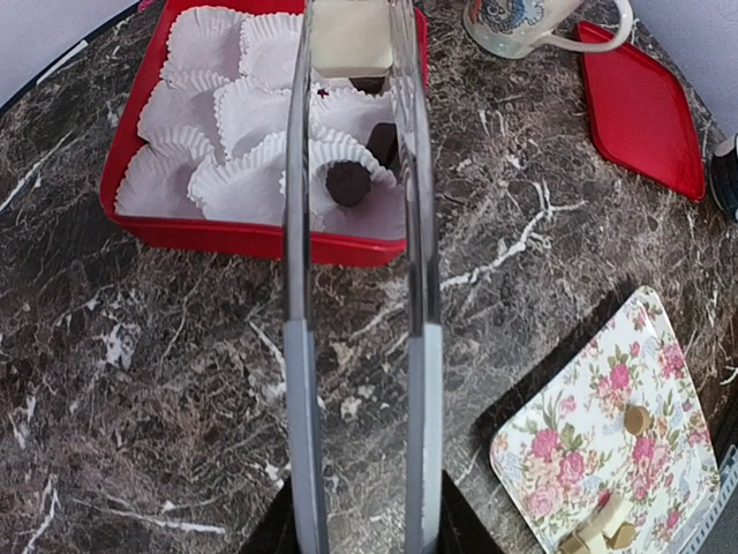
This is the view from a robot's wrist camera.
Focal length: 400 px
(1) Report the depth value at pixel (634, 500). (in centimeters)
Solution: 26.3 cm.
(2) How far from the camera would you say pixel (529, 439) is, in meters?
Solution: 0.258 m.
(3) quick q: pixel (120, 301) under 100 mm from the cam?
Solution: No.
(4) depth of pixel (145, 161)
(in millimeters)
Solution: 218 mm.
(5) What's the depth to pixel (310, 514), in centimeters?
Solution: 6.1 cm.
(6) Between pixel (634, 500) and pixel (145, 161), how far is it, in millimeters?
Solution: 481 mm.
